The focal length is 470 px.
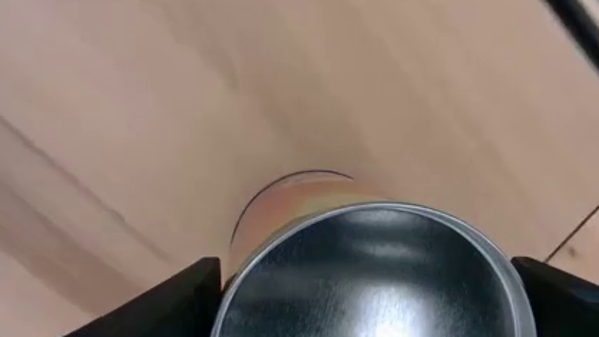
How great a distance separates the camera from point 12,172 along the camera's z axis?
24.1 centimetres

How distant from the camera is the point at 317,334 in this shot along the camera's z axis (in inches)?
3.47

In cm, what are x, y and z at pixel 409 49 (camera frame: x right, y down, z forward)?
(5.0, -5.4, 21.2)

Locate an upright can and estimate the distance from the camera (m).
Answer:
[366, 329], 0.088 m

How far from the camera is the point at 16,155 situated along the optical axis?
0.240 meters

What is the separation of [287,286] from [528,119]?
0.181 meters

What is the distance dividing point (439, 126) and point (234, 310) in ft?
0.520

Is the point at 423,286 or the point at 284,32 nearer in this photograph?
the point at 423,286

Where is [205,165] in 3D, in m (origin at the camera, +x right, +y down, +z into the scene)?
(-0.041, -0.001, 0.208)

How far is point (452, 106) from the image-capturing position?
21.6 centimetres

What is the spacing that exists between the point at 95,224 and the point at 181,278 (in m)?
0.176

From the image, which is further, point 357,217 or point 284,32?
point 284,32

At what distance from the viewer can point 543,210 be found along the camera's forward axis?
227 millimetres

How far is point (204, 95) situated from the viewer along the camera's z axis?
20.4 cm

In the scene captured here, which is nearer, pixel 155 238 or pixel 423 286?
pixel 423 286

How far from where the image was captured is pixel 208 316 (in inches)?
3.65

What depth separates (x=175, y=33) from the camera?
0.201 meters

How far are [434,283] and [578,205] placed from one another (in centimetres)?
18.2
